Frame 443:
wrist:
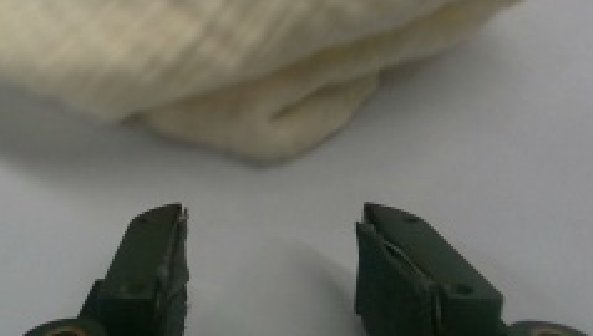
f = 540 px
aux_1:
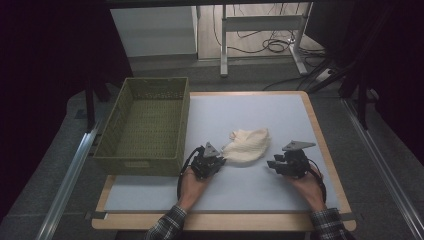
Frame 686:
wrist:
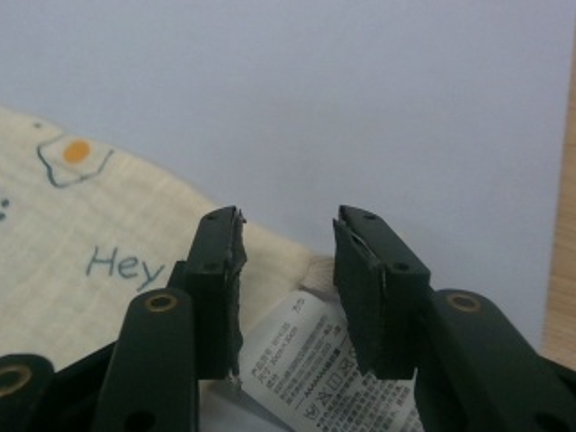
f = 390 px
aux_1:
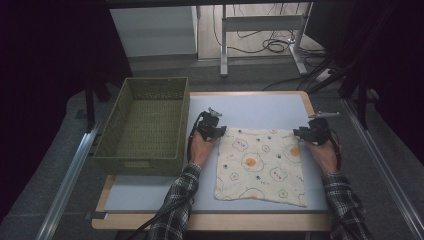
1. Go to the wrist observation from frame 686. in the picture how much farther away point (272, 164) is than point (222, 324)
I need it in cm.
7.3 cm
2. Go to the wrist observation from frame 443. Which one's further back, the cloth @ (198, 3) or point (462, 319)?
The cloth @ (198, 3)
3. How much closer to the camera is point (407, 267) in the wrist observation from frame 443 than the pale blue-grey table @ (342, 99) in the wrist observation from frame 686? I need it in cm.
8.0 cm
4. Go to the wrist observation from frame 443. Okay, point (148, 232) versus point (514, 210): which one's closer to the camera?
Point (148, 232)
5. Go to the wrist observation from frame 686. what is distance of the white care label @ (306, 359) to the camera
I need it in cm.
8.8 cm
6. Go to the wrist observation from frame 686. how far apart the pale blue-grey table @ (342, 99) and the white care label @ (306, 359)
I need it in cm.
11.0 cm
